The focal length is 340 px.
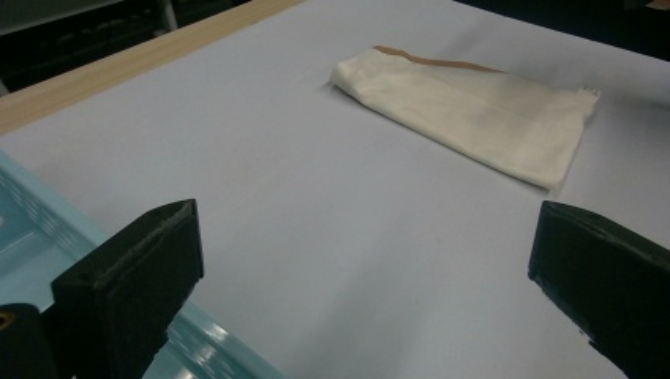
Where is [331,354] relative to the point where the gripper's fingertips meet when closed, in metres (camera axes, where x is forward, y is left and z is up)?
(0.075, 0.012, -0.084)

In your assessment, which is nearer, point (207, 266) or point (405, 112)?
point (207, 266)

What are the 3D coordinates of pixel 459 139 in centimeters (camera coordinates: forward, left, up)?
(30.7, -11.1, 4.5)

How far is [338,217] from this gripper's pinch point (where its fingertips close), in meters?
0.138

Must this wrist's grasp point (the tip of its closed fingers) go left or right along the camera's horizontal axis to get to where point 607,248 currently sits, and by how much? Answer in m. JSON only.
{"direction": "right", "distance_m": 0.047}

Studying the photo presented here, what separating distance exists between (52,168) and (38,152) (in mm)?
25

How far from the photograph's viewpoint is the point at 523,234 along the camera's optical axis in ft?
0.826

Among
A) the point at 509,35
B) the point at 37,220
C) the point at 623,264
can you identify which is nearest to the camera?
the point at 623,264

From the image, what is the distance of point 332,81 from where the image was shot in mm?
347

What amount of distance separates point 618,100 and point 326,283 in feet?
1.323

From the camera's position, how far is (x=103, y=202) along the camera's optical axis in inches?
9.63

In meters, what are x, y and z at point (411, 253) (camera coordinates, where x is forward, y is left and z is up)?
(0.234, -0.052, -0.044)

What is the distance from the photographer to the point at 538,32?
49.0 centimetres

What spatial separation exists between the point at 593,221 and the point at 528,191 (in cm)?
23.0

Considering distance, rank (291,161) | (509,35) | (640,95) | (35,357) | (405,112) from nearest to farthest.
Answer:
1. (35,357)
2. (291,161)
3. (405,112)
4. (640,95)
5. (509,35)

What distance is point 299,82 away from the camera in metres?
0.362

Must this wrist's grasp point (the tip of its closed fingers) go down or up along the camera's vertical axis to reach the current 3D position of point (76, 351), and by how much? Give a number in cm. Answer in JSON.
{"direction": "down", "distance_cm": 1.9}

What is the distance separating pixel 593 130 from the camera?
13.55 inches

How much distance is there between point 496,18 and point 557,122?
271 millimetres

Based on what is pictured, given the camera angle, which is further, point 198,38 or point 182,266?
point 198,38

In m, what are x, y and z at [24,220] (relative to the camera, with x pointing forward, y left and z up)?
(0.212, 0.193, -0.019)

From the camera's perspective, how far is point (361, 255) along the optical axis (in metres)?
0.231

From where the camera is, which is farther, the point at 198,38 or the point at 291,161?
the point at 198,38

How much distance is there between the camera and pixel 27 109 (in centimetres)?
33.4

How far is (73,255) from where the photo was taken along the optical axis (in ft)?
0.641

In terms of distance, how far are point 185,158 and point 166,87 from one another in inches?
4.31

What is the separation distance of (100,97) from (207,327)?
309 mm
